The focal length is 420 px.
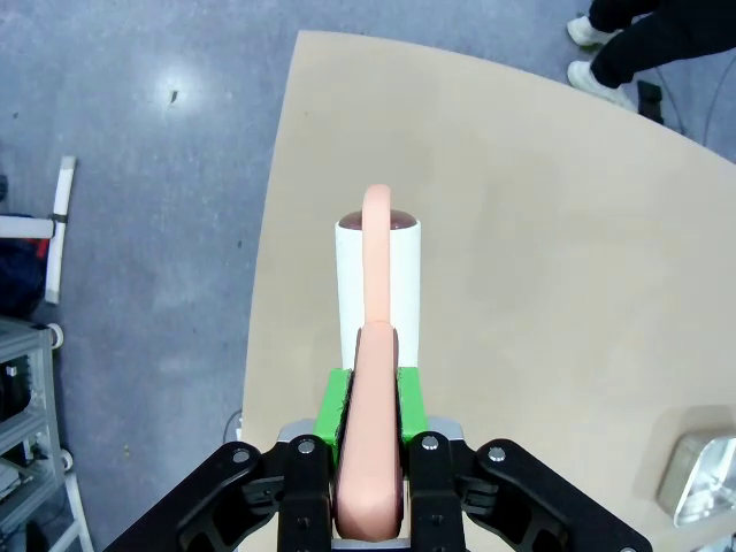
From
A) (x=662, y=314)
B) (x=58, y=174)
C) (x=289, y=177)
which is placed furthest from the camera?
(x=58, y=174)

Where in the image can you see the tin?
[695,483]

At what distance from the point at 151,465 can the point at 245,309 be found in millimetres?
672

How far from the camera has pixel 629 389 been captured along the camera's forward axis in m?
0.391

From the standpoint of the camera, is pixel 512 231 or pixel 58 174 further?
pixel 58 174

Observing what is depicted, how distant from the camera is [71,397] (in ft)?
3.847

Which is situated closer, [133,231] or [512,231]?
[512,231]

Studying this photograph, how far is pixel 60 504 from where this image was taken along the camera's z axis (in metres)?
1.184

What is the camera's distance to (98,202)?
1.134 metres

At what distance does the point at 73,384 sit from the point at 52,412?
137 mm

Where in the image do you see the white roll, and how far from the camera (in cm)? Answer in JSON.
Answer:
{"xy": [405, 288], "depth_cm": 19.9}

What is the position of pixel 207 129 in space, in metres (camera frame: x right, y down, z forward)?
(-0.484, -0.464, 1.149)

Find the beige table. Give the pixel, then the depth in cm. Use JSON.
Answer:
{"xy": [529, 288], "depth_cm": 37.3}

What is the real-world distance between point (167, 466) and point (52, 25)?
172.0 centimetres

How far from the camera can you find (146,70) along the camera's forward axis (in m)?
1.110

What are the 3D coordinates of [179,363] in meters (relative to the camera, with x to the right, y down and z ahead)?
(-0.583, 0.254, 1.198)

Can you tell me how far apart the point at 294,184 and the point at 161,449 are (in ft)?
4.098

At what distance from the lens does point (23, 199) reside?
3.607 feet

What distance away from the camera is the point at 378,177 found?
0.355 metres

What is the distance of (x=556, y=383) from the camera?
0.382 m
